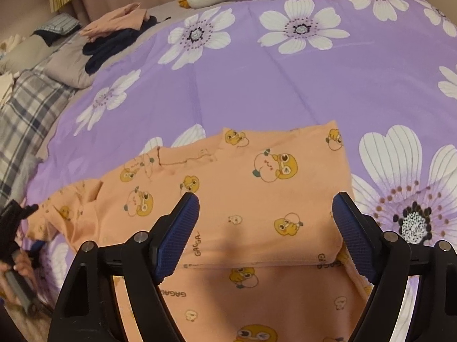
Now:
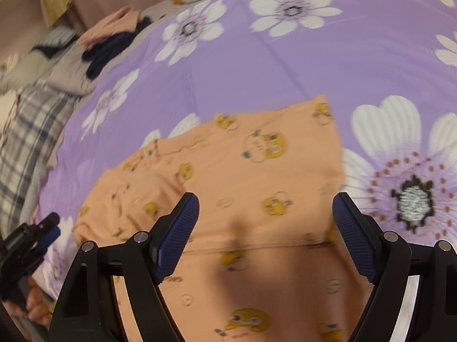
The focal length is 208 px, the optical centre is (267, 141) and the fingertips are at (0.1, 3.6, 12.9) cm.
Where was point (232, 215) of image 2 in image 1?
[243, 232]
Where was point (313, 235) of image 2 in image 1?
[324, 256]
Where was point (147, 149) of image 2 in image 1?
[148, 156]
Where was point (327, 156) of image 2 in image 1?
[337, 182]
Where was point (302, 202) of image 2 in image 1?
[313, 224]
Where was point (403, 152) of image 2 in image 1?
[406, 180]
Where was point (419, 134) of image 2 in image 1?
[420, 164]
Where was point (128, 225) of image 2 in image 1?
[127, 234]
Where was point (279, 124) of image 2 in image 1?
[290, 145]
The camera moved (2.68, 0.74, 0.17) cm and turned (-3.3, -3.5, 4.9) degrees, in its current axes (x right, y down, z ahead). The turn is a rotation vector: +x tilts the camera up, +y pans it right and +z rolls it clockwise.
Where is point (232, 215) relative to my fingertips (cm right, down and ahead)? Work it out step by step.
Same point in image 1: (243, 232)
Lens distortion: small
With the camera's turn undone = (243, 232) rotated by (3.3, 3.5, -4.9) degrees = (263, 219)
Parallax in x = 263 - 232 = 31 px
Pixels from centre = 263 - 267 = -4 px
Depth = (focal length * move right - pixels from centre * move ahead) / parallax = (208 * 2.68 - (-4) * 0.17) / 31 = (557.44 - (-0.68)) / 31 = 558.12 / 31 = 18.0 cm
Right of the camera ~ -3.3 cm
Down from the camera ~ 6.8 cm
From the fingertips = (right, down, depth) - fingertips = (-3.3, 6.8, 18.0) - (0.1, 3.6, 12.9) = (-3.4, 3.2, 5.1) cm
Between the fingers? no
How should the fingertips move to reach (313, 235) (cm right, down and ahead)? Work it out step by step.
Same point in image 1: (324, 256)
Lens distortion: too large to triangulate
Estimated depth ~ 14.4 cm
Right of the camera ~ 3.5 cm
Down from the camera ~ 7.2 cm
From the fingertips = (right, down, depth) - fingertips = (3.5, 7.2, 14.4) - (0.1, 3.6, 12.9) = (3.4, 3.6, 1.5) cm
Between the fingers? no
